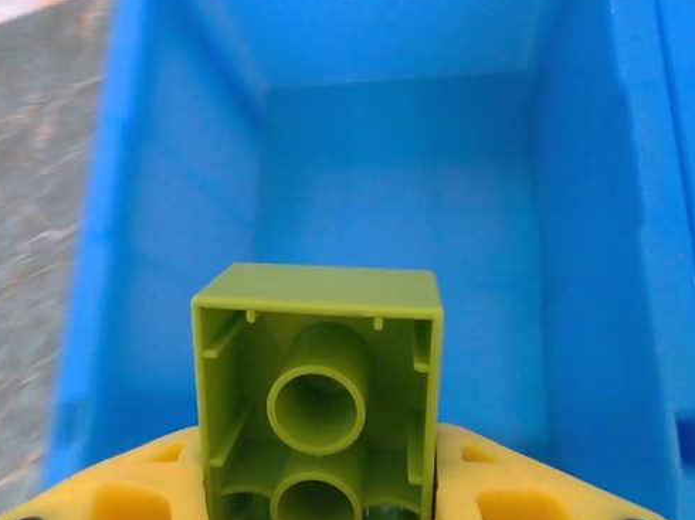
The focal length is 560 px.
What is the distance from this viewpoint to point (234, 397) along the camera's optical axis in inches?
3.09

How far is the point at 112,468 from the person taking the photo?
2.88 inches

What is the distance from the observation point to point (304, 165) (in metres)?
0.26

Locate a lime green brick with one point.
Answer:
(317, 381)

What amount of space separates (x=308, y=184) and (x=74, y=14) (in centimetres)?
18.5

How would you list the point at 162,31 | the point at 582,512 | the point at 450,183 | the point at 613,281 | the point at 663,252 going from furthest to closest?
the point at 450,183 → the point at 162,31 → the point at 613,281 → the point at 663,252 → the point at 582,512

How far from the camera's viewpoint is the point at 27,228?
28.2 cm

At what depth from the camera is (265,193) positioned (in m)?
0.26

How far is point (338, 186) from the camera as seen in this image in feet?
0.85

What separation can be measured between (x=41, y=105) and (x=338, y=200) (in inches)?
7.14

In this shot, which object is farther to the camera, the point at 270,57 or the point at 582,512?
the point at 270,57

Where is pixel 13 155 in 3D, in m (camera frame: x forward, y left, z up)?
(0.295, 0.183, 0.058)

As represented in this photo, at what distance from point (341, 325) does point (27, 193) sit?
10.68 inches

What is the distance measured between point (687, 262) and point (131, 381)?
14.2cm

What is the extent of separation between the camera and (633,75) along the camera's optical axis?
0.447ft

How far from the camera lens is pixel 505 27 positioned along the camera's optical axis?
0.23 meters

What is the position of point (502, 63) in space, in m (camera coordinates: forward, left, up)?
(0.252, -0.071, 0.090)

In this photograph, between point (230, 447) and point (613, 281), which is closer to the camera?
point (230, 447)
